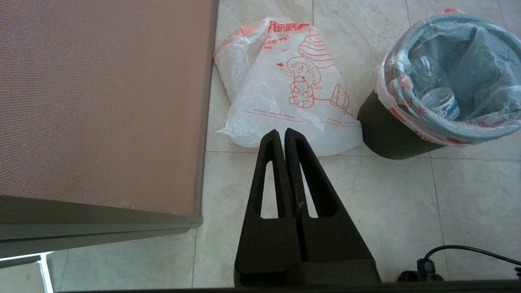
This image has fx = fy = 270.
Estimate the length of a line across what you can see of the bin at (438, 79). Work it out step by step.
Actual span ≈ 24.2 cm
Opposite edges: (426, 19), (452, 145)
Span in pixels = √((452 - 426)² + (145 - 19)²) = 129 px
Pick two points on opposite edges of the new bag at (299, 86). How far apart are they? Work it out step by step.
Actual span ≈ 31.2 cm
Opposite edges: (225, 90), (345, 84)
Span in pixels = √((345 - 225)² + (90 - 84)²) = 120 px
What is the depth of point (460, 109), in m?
0.58
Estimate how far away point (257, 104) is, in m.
0.56
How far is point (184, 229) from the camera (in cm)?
58.1
